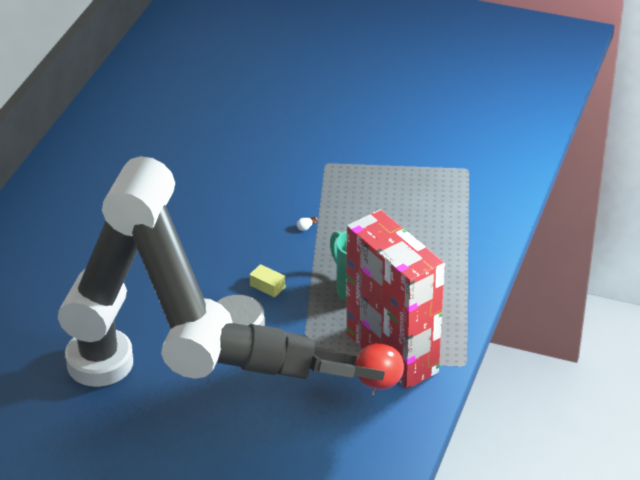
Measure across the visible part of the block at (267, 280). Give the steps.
Real size ~ 5.8 cm
Edge pixels: (251, 273), (283, 288)
Apparent size = sqrt((283 - 251)**2 + (288 - 273)**2) = 35 px
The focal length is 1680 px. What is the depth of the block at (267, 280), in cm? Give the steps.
Distance from the camera = focal length * real size / apparent size = 1680 * 5.8 / 35 = 278.4 cm
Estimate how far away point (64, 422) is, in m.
2.470
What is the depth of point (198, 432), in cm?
245.2
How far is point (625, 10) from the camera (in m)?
3.516
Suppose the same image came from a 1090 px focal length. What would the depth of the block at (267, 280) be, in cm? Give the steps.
Distance from the camera = focal length * real size / apparent size = 1090 * 5.8 / 35 = 180.6 cm
